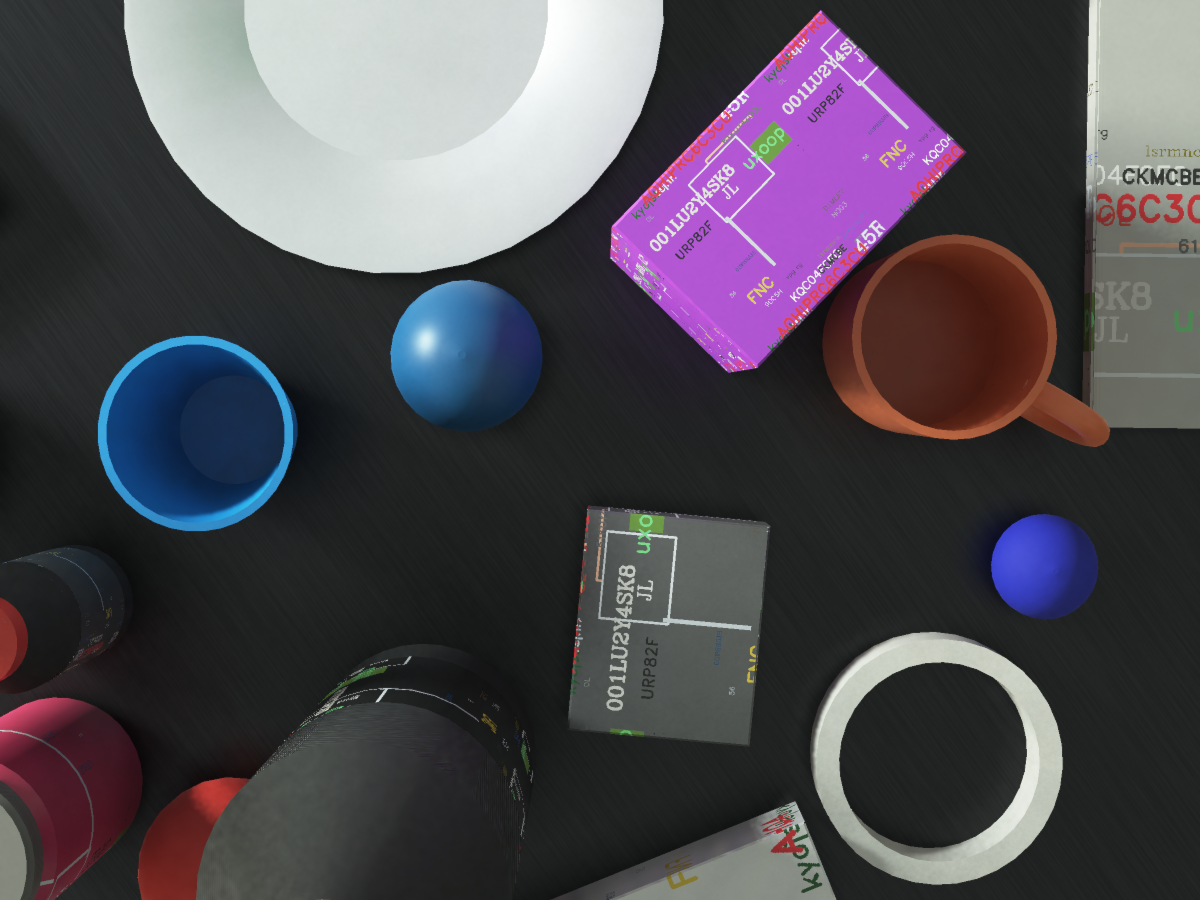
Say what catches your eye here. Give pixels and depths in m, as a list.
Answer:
- box [668, 626]: 0.795 m

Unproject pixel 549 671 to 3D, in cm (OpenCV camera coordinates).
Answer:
(-2.0, 8.6, 82.3)

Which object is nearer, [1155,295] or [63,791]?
[63,791]

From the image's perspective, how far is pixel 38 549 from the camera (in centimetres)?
82.3

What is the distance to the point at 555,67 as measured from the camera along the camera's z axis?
2.658 feet

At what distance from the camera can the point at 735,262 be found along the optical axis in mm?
663

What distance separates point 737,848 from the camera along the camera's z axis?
78.6 cm

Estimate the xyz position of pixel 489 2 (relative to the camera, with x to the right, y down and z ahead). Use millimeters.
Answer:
(-43, -172, 812)

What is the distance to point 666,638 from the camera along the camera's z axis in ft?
2.608

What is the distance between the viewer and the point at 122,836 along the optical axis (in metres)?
0.826

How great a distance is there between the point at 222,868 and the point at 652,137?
359 millimetres

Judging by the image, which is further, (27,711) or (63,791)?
(27,711)

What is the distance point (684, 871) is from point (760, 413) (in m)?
0.177

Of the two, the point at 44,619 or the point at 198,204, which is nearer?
the point at 44,619

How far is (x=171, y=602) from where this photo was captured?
82.3cm

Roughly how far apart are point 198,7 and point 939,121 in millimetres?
288

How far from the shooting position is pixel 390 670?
0.747 metres

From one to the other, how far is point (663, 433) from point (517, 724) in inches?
5.11
